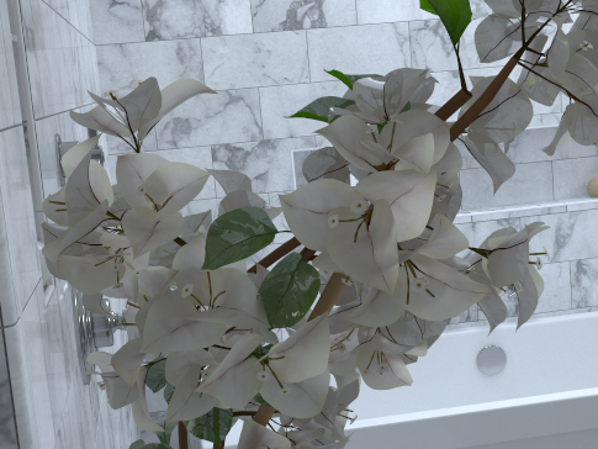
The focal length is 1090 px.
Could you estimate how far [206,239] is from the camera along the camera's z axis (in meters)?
0.55

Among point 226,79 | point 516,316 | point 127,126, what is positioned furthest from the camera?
point 226,79

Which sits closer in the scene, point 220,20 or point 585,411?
point 585,411

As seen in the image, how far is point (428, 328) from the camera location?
0.59 meters

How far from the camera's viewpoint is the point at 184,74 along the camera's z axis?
5652 mm

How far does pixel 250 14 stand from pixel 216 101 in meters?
0.49

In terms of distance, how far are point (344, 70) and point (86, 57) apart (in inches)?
49.4

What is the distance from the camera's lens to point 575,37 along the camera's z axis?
52cm

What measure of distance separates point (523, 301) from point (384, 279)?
0.07m

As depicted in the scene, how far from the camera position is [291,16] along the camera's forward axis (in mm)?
5608

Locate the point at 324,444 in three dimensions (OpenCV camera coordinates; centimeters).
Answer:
(2, 14, 67)

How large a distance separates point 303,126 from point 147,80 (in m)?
4.94

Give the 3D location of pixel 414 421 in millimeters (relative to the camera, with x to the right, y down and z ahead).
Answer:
(447, 758, 4189)

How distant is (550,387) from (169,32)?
2652 millimetres

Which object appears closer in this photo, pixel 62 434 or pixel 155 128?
pixel 62 434

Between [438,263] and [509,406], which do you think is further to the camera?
[509,406]

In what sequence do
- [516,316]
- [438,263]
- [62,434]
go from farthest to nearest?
[516,316] → [62,434] → [438,263]

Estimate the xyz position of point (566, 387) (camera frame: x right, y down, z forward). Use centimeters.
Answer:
(116, 71, 467)

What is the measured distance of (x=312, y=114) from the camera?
1.81 feet

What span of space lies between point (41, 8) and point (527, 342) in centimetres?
250

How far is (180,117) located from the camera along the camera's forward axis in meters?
5.60

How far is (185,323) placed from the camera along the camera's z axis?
540mm

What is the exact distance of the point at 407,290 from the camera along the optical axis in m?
0.51
